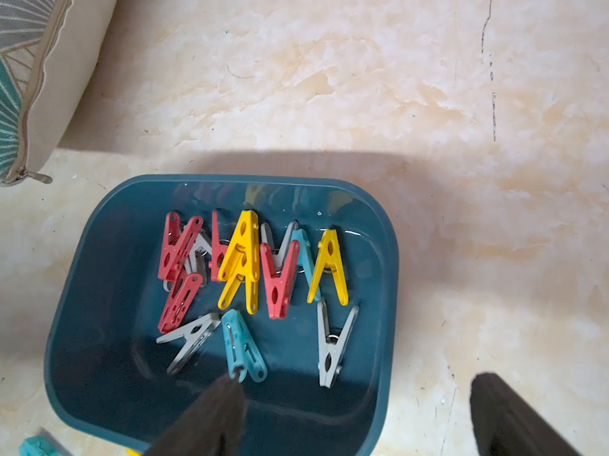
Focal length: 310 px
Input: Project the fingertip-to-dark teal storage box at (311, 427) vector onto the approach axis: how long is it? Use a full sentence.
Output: The approach depth from the fingertips to the dark teal storage box at (311, 427) is about 0.07m.
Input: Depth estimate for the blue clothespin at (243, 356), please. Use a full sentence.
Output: The blue clothespin at (243, 356) sits 0.23m from the camera.
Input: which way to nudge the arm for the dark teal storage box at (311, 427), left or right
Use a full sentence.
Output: To bring the tool in line with the dark teal storage box at (311, 427), nudge it left.
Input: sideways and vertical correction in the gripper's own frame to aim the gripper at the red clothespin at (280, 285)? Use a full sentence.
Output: To line the gripper up with the red clothespin at (280, 285) in its own frame, it should move 0.05m to the left and 0.05m down.
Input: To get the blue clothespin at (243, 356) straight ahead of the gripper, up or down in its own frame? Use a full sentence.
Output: In the gripper frame, the vertical direction toward the blue clothespin at (243, 356) is down.
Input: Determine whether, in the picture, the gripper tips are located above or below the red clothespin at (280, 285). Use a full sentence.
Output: In the picture, the gripper tips are below the red clothespin at (280, 285).
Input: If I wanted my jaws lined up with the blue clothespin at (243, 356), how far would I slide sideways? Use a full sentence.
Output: The arm's lateral step to align the jaws with the blue clothespin at (243, 356) is 0.08m to the left.
